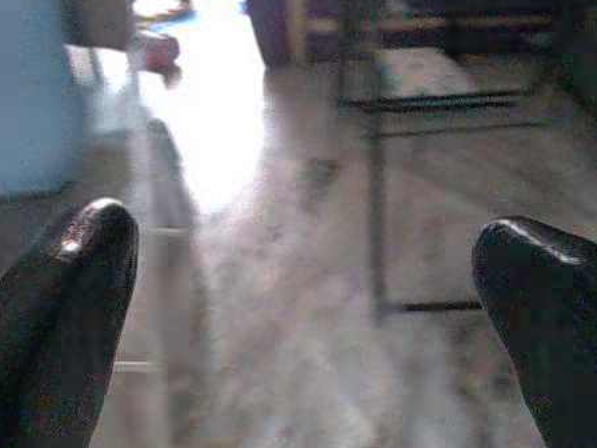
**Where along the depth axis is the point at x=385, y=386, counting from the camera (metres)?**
The camera is 0.923 metres from the point at x=385, y=386.

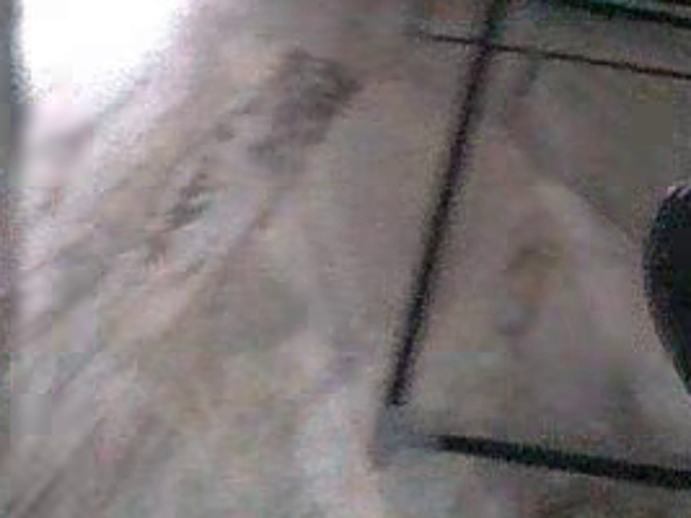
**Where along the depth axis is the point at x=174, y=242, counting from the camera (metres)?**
The camera is 1.030 metres from the point at x=174, y=242.

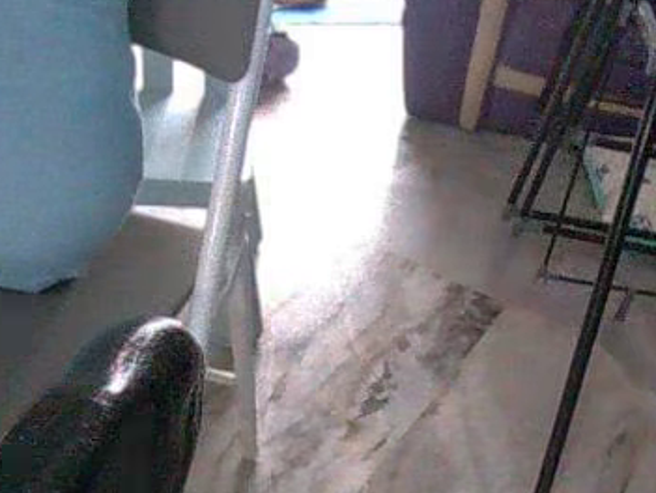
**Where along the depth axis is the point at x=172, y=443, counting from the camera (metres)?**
The camera is 0.089 metres from the point at x=172, y=443.

